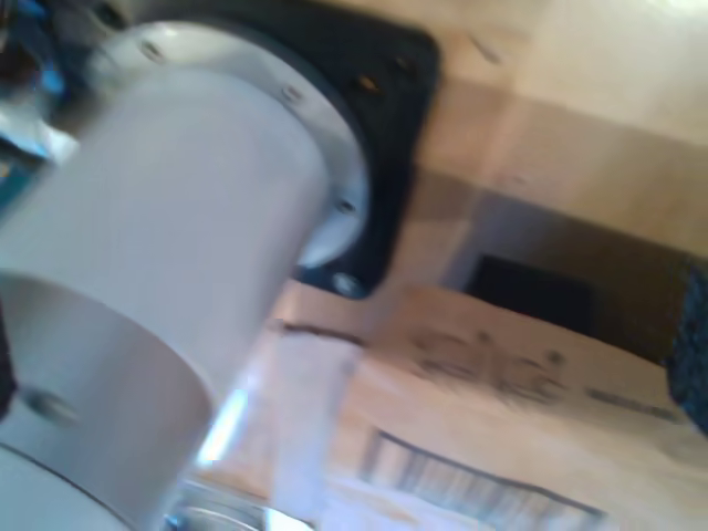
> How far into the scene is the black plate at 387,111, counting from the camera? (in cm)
23.9
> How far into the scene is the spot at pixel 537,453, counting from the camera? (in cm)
21.5
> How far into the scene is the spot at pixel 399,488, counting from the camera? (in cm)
25.2
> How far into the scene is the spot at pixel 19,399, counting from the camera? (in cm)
15.0
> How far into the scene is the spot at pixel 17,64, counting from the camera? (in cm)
25.3
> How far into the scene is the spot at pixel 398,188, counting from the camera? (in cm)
26.6
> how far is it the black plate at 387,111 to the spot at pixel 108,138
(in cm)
9.4
